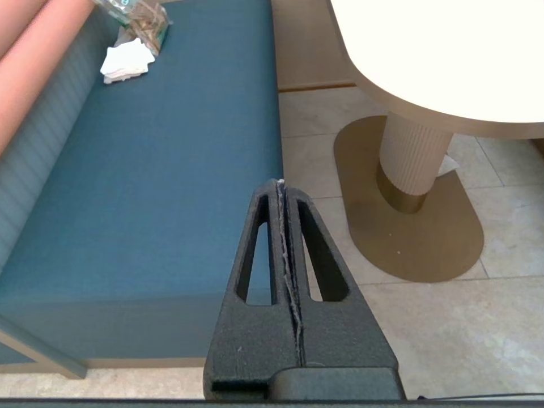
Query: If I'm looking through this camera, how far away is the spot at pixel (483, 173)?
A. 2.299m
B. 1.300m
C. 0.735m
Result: B. 1.300m
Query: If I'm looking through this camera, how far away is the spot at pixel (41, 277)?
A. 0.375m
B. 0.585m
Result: B. 0.585m
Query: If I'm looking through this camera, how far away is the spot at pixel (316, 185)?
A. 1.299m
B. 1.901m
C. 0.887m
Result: A. 1.299m
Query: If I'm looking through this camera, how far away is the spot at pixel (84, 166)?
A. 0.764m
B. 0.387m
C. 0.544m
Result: A. 0.764m
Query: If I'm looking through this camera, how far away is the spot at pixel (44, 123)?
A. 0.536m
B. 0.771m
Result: B. 0.771m
